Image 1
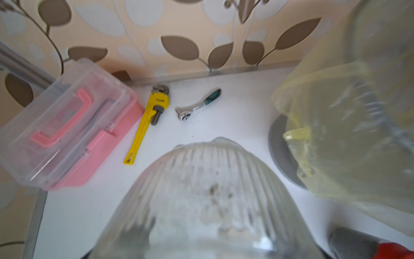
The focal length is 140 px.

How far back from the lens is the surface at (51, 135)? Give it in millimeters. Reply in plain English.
Roughly 290 mm.

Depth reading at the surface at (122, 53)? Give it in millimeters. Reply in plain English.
I'd say 403 mm.

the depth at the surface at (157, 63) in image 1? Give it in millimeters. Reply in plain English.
The surface at (157, 63) in image 1 sits about 444 mm away.

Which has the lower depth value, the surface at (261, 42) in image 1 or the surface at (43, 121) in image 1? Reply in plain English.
The surface at (43, 121) in image 1.

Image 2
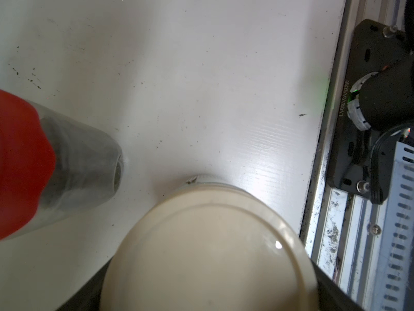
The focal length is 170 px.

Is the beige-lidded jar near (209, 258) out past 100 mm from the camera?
no

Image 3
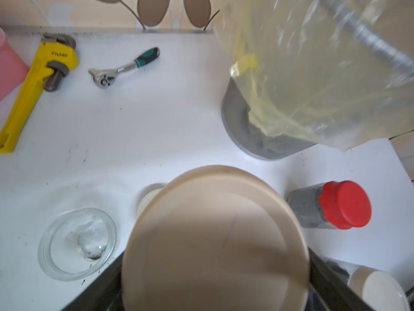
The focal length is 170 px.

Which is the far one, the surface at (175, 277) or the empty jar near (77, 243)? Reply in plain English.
The more distant is the empty jar near (77, 243).

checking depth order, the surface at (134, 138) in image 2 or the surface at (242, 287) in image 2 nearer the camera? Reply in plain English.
The surface at (242, 287) in image 2 is the nearer one.

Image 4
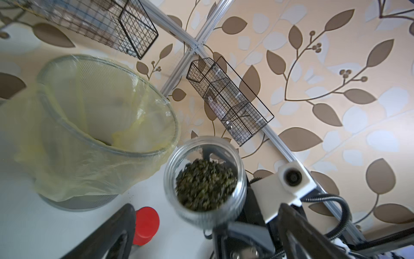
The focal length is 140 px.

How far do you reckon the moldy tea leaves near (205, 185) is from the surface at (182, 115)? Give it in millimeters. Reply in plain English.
Roughly 705 mm in a straight line.

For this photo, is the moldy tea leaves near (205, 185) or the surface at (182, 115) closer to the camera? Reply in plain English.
That's the moldy tea leaves near (205, 185).

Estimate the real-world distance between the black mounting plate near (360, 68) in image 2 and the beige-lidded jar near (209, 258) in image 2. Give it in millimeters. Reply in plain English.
~259 mm

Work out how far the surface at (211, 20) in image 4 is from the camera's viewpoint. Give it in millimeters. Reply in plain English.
671 mm, roughly.

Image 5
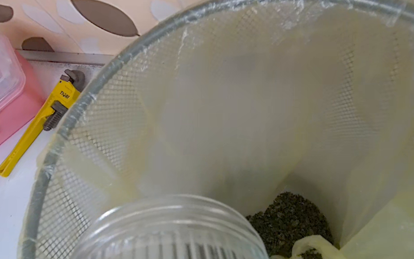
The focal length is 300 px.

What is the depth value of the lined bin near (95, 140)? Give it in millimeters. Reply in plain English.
I'd say 198 mm.

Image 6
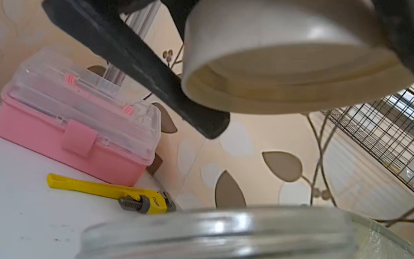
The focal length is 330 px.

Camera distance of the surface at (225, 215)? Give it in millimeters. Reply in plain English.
The surface at (225, 215) sits about 69 mm away.

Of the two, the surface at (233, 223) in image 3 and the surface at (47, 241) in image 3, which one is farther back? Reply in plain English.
The surface at (47, 241) in image 3, it's more distant.

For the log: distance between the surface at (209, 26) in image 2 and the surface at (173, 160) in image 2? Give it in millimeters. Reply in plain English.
About 153 mm.

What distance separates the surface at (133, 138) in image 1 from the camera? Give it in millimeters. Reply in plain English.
Looks like 411 mm.

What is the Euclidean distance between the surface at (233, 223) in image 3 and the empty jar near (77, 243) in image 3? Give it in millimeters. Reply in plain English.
Roughly 310 mm in a straight line.

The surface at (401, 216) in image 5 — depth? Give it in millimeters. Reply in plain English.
189 mm from the camera.

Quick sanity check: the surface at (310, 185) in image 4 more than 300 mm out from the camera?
no

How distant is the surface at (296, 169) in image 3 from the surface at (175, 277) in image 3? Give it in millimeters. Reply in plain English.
Just about 385 mm.

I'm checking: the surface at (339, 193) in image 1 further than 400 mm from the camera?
no

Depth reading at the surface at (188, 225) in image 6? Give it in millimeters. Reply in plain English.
I'd say 68 mm.

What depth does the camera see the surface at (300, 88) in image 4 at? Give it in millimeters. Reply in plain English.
561 mm or so.

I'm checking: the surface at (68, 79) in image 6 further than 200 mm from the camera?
yes

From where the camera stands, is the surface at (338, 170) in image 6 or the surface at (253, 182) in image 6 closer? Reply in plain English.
That would be the surface at (338, 170) in image 6.

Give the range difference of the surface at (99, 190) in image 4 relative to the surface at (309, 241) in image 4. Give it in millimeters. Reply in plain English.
Just about 196 mm.

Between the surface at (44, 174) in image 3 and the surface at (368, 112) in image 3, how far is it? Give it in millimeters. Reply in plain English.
Approximately 449 mm.

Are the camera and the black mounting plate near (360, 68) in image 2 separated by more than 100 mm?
yes

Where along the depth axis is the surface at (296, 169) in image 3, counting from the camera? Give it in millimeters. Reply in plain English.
Somewhere near 393 mm.

